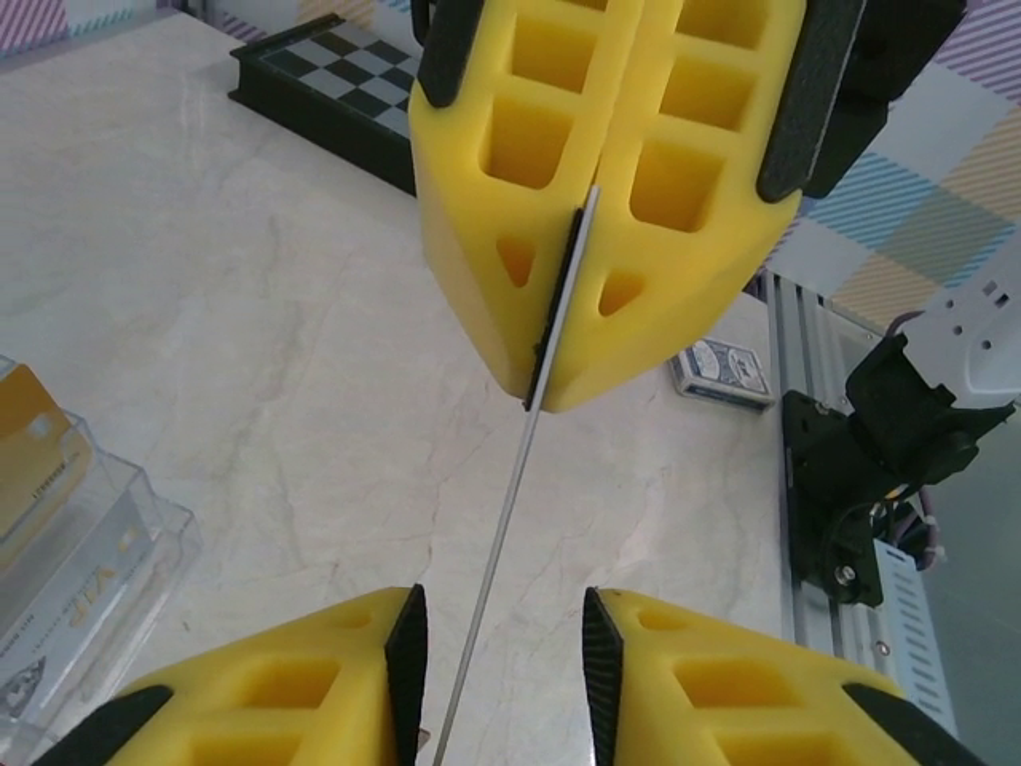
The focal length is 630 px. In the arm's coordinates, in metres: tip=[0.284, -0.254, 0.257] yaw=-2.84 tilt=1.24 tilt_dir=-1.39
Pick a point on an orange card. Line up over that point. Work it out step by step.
Orange card: pixel (31, 455)
Spot straight below the gripper: below the picture
Gap right in the picture ≈ -0.145 m
Gap up in the picture ≈ 0.114 m
Picture right, in the arm's axes = (cos(yaw), sin(yaw)) = (cos(-2.84), sin(-2.84)) = (-0.955, -0.297)
Picture up, in the arm's axes = (-sin(yaw), cos(yaw)) = (0.297, -0.955)
Move = gap right × picture right + gap up × picture up = -0.145 × (-0.955, -0.297) + 0.114 × (0.297, -0.955) = (0.172, -0.066) m
Goal = tip + move = (0.284, -0.254) + (0.172, -0.066) = (0.456, -0.320) m
Length of the move = √(0.172² + (-0.066)²) = 0.184 m
Already lined up (within 0.02 m)? 0.184 ≥ 0.02, so no
